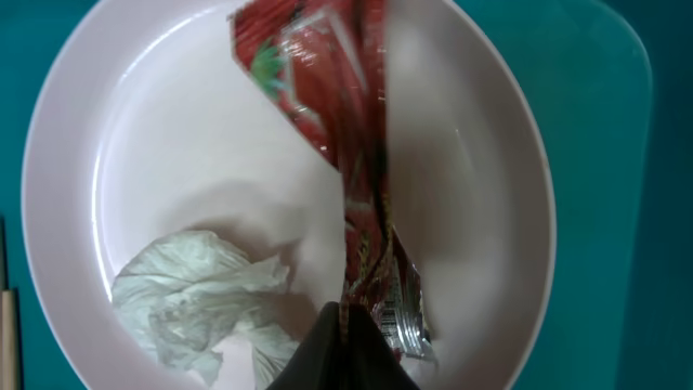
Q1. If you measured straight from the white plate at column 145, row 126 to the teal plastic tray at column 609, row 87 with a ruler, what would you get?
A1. Looks like 159 millimeters.

